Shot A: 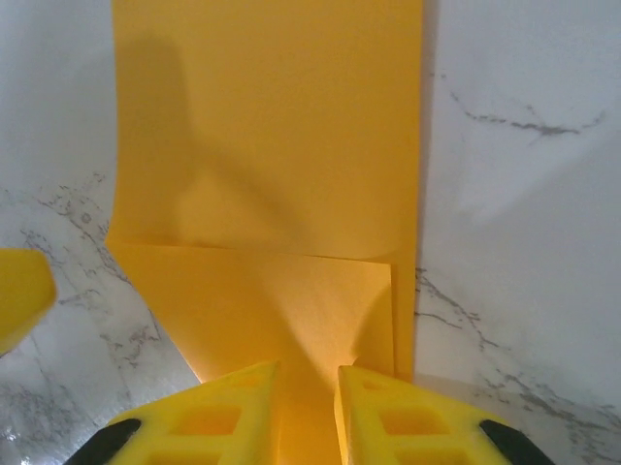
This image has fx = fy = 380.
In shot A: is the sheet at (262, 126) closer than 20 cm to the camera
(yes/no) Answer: Yes
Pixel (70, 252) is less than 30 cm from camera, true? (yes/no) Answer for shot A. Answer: Yes
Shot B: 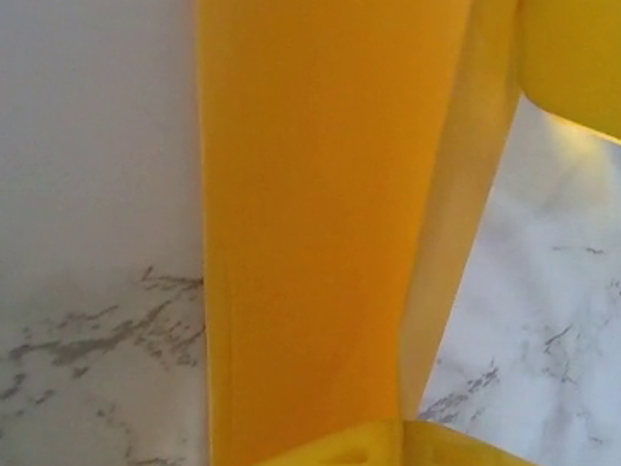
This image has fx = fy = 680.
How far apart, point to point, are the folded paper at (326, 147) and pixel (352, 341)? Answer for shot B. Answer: 2.8 cm
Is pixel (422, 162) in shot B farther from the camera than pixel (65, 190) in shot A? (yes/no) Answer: No
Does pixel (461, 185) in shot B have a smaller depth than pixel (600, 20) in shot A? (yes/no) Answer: No
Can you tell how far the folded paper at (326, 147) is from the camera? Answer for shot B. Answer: 9.5 cm
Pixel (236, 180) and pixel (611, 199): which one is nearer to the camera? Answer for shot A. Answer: Pixel (611, 199)
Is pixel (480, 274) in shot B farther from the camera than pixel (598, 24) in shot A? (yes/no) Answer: Yes
